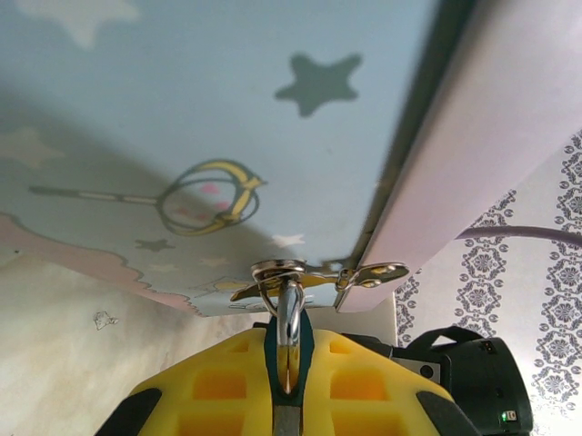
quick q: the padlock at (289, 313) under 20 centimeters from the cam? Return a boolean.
True
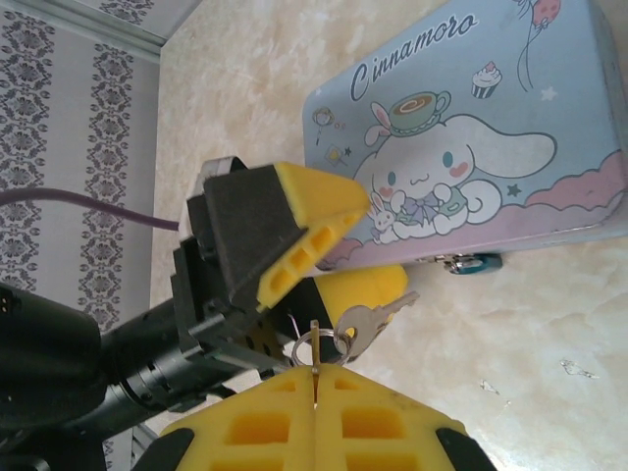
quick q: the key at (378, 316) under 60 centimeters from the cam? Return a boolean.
True
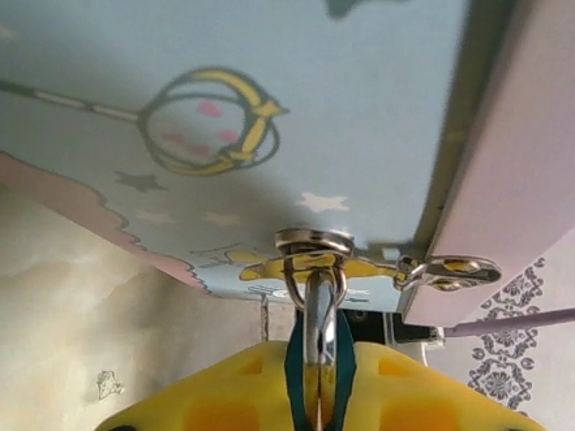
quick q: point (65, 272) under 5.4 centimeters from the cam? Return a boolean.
False
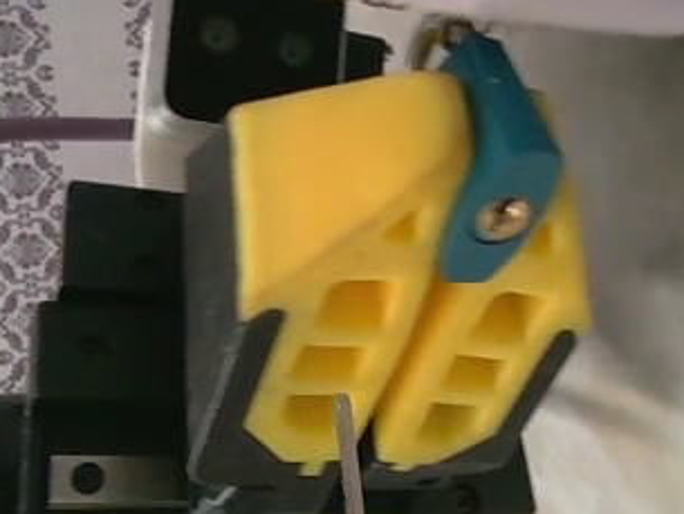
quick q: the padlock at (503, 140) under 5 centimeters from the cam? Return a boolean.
False
